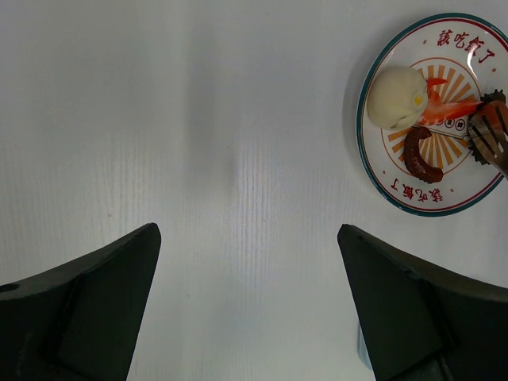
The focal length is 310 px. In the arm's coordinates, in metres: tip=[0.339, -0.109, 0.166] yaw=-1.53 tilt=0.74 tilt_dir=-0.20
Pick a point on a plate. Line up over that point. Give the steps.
Plate: at (459, 48)
Spot straight below the gripper: (220, 189)
Offset right in the image ≈ 0.240 m
Offset up in the image ≈ 0.142 m
Image right, in the arm's axes = (cos(yaw), sin(yaw)) = (cos(-1.53), sin(-1.53)) = (0.041, -0.999)
Image up, in the arm's axes = (-sin(yaw), cos(yaw)) = (0.999, 0.041)
Move = offset right · image right + offset up · image up = 0.240 · (0.041, -0.999) + 0.142 · (0.999, 0.041) = (0.152, -0.234) m
Target = tip + move = (0.339, -0.109) + (0.152, -0.234) = (0.491, -0.343) m
Distance to move = √(0.152² + (-0.234)²) = 0.279 m
Already lined up (within 0.02 m)? 0.279 ≥ 0.02, so no
